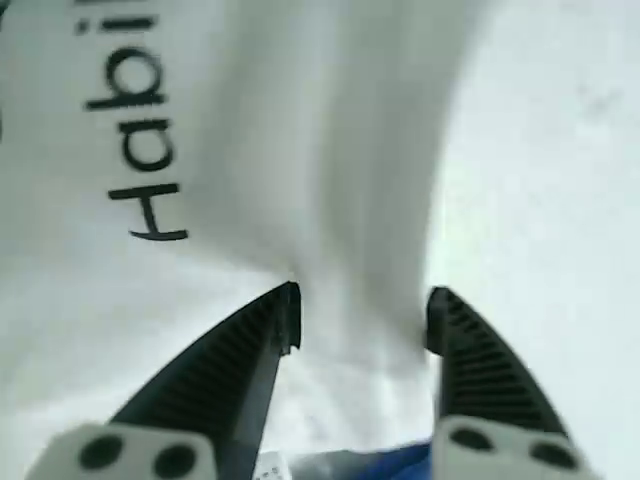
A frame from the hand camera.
What's the spatial distance between pixel (182, 327) and the white shirt near (299, 150)?
A. 7.7 cm B. 24.9 cm C. 13.8 cm
Answer: A
More than 40 cm between the camera and the white shirt near (299, 150)?
A. No B. Yes
Answer: A
Which sits in front relative to the camera, pixel (390, 429) or pixel (515, 398)?
A. pixel (390, 429) B. pixel (515, 398)
Answer: B
Straight-line distance, pixel (74, 118) to pixel (390, 429)?
A. 2.8 cm B. 5.2 cm C. 17.5 cm D. 9.5 cm
Answer: C
What's the depth of pixel (541, 341) in this frame?
A. 21.5 cm B. 33.2 cm
Answer: A
How far does the camera sit from pixel (74, 118)?
A. 25.5 cm B. 45.7 cm C. 81.8 cm D. 14.2 cm
Answer: D
Find the depth of pixel (44, 416).
A. 15.8 cm B. 10.6 cm C. 23.5 cm D. 7.1 cm
Answer: A
What is the distance between the camera and pixel (508, 95)?
A. 12.1 cm B. 5.9 cm C. 17.3 cm D. 8.5 cm
Answer: C
